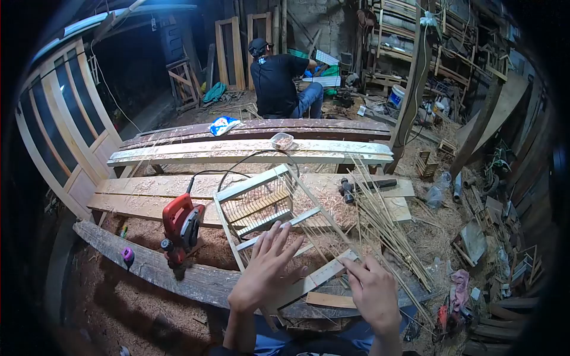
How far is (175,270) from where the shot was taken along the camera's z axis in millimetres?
486

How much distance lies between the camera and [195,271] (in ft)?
1.625

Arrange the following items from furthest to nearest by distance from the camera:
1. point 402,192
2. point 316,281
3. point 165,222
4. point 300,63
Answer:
1. point 300,63
2. point 402,192
3. point 165,222
4. point 316,281

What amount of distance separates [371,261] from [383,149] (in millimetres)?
737

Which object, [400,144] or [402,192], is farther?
[400,144]

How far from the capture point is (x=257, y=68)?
1.298m

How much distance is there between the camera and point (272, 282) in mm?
255

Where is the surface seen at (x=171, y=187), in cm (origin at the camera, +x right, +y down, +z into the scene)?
(-54.6, 3.1, 74.9)

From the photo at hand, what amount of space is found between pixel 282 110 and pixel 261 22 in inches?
83.73

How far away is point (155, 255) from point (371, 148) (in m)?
1.099

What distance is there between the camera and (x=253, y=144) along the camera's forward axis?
90.1 centimetres

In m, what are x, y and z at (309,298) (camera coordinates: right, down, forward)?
(0.069, 0.336, 0.438)

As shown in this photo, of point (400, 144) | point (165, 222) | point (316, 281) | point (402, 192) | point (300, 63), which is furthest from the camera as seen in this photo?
point (300, 63)

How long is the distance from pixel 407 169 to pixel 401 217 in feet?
3.983

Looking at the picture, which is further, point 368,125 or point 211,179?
point 368,125

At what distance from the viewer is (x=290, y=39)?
103.73 inches

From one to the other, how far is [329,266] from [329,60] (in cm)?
307.3

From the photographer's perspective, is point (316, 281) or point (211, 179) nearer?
point (316, 281)

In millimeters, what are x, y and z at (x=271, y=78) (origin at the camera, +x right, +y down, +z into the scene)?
(-117, -841, 1325)

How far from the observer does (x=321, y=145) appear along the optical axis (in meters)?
0.888

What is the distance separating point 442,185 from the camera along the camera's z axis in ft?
3.874

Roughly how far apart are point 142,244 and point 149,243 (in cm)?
8.2

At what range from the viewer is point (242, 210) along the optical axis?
1.735 feet
